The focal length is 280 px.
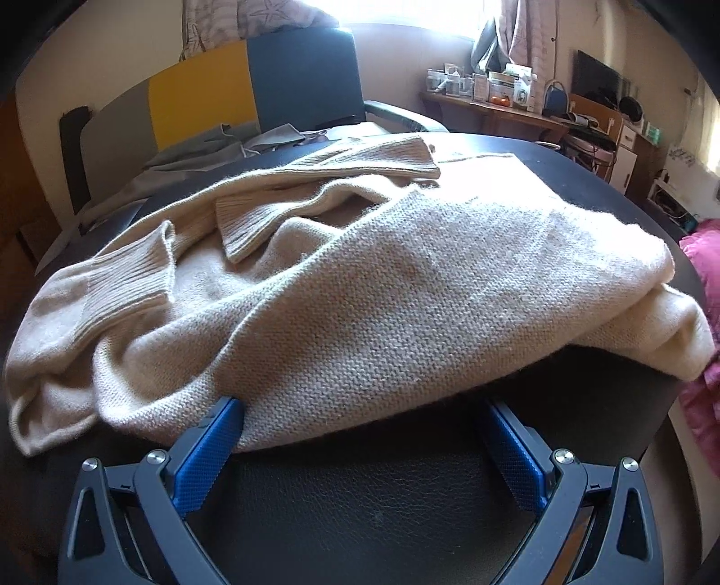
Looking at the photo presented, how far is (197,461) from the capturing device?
7.0cm

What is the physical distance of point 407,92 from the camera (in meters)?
1.007

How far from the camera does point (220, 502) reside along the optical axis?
9.5 cm

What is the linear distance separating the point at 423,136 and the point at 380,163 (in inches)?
11.09

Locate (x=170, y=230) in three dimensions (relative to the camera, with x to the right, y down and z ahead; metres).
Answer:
(-0.149, -0.067, 0.177)

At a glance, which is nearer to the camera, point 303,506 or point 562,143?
point 303,506

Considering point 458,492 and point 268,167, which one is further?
point 268,167

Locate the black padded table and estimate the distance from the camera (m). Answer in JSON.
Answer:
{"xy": [383, 495], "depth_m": 0.099}

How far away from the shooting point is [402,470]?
0.349ft

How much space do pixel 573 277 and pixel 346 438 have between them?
13.2 cm

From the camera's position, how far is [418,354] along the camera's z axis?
0.101m

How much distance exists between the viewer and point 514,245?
11.5cm

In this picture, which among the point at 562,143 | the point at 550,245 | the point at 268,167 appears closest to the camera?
the point at 550,245

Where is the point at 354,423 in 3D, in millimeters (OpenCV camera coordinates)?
(-1, 42, 103)

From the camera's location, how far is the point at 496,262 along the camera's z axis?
112 millimetres

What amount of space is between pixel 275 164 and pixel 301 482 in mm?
409

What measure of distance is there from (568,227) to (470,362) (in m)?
0.106

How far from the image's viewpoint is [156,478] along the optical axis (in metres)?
0.052
